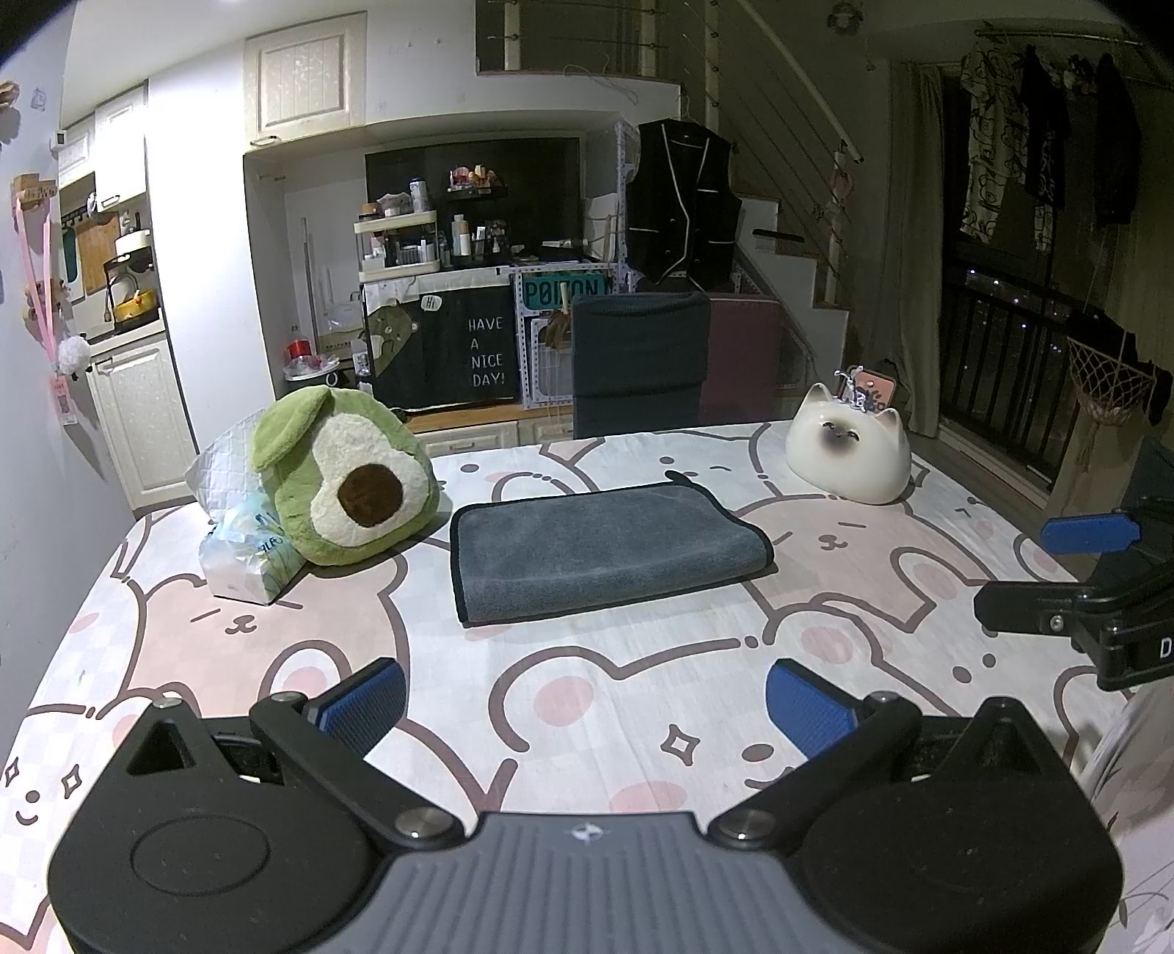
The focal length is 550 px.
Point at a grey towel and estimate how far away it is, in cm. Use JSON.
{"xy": [536, 558], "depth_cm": 53.0}
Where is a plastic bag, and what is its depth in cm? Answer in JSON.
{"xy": [250, 561], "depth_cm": 46.2}
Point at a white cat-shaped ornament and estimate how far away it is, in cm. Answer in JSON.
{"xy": [853, 455], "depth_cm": 61.5}
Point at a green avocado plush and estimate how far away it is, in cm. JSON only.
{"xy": [348, 478], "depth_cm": 51.2}
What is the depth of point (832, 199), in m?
2.008
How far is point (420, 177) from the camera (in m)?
1.953
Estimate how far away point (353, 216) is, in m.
2.015
